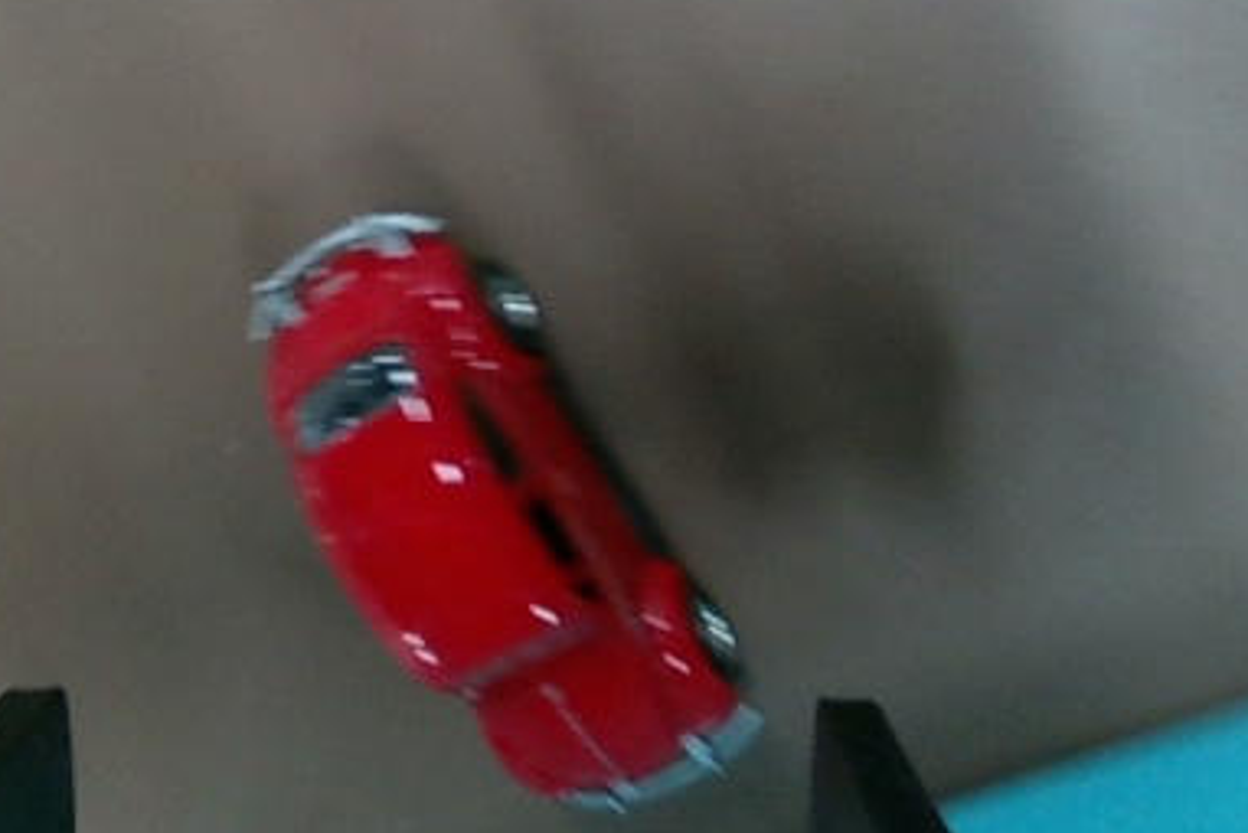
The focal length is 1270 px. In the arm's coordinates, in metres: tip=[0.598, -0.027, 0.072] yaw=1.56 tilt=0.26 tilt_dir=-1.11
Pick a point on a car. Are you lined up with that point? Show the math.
Car: at (481, 527)
Spot straight below the gripper: (507, 620)
Error right in the image ≈ -0.003 m
Error up in the image ≈ 0.014 m
Image right, in the arm's axes = (cos(yaw), sin(yaw)) = (cos(1.56), sin(1.56)) = (0.011, 1.000)
Image up, in the arm's axes = (-sin(yaw), cos(yaw)) = (-1.000, 0.011)
Move = error right × image right + error up × image up = -0.003 × (0.011, 1.000) + 0.014 × (-1.000, 0.011) = (-0.014, -0.003) m
New position = tip + move = (0.598, -0.027) + (-0.014, -0.003) = (0.584, -0.030) m
Length of the move = √((-0.014)² + (-0.003)²) = 0.014 m
Lined up (within 0.02 m)? 0.014 < 0.02, so yes
